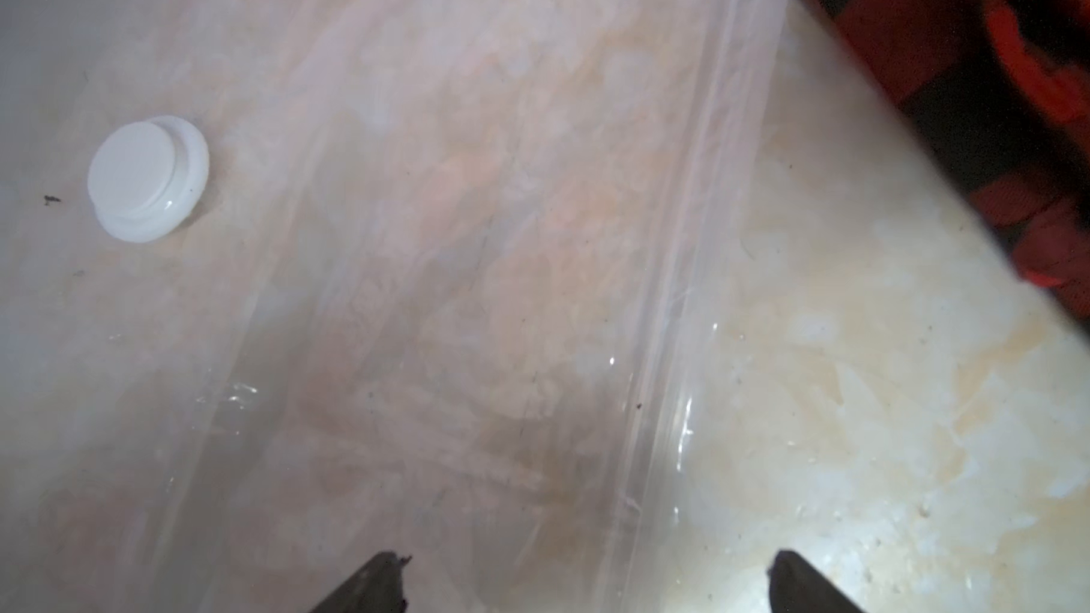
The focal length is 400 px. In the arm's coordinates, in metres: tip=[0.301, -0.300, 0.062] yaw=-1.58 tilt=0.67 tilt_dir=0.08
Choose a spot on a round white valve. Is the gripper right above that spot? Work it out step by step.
Round white valve: pixel (150, 162)
Where the gripper would land: (592, 524)
Error right in the picture ~ -0.190 m
Error up in the picture ~ 0.138 m
Picture right, in the arm's axes = (cos(yaw), sin(yaw)) = (cos(-1.58), sin(-1.58)) = (-0.009, -1.000)
Picture up, in the arm's axes = (-sin(yaw), cos(yaw)) = (1.000, -0.009)
Move = error right * picture right + error up * picture up = -0.190 * (-0.009, -1.000) + 0.138 * (1.000, -0.009) = (0.140, 0.189) m
New position = tip + move = (0.301, -0.300) + (0.140, 0.189) = (0.441, -0.111) m
Length of the move = sqrt(0.140**2 + 0.189**2) = 0.235 m
Lined up (within 0.02 m)? 0.235 >= 0.02, so no
